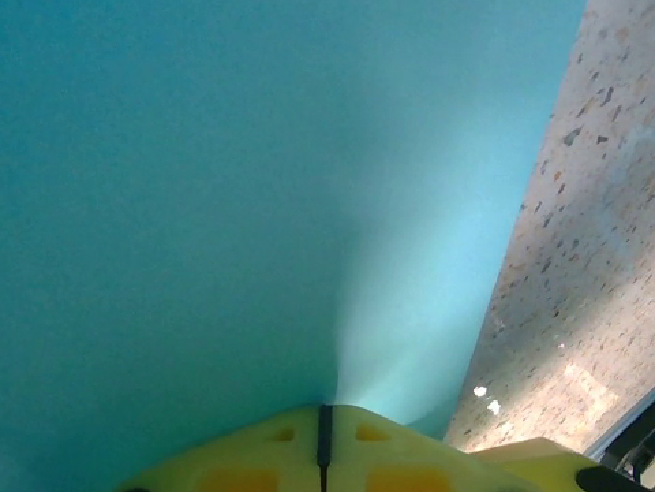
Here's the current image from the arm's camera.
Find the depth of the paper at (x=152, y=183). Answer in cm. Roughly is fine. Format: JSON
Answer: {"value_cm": 5}
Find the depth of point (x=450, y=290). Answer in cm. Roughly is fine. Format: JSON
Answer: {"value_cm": 10}
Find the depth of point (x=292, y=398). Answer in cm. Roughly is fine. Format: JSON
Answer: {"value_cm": 9}
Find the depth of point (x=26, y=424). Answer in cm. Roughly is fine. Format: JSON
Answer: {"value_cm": 6}
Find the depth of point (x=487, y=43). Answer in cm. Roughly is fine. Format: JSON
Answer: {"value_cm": 7}
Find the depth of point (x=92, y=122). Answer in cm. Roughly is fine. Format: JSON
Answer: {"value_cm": 5}
